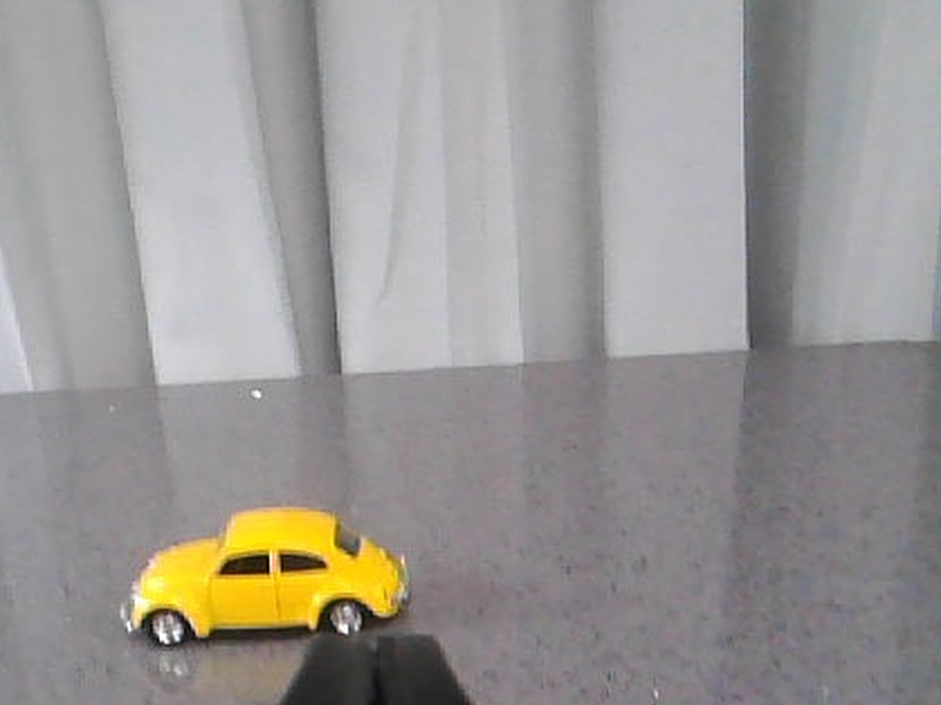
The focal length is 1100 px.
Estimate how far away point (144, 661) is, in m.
0.421
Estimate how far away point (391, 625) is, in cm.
43.4
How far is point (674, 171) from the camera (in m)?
0.714
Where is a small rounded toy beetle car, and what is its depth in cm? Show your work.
Pixel: (286, 564)
Endpoints: (135, 582), (404, 565)
Apparent span = √((404 − 135)² + (582 − 565)²) = 270 px
Physical span ≈ 10.7 cm
Distance = focal length × physical span / apparent span = 1100 × 10.7 / 270 = 43.6 cm
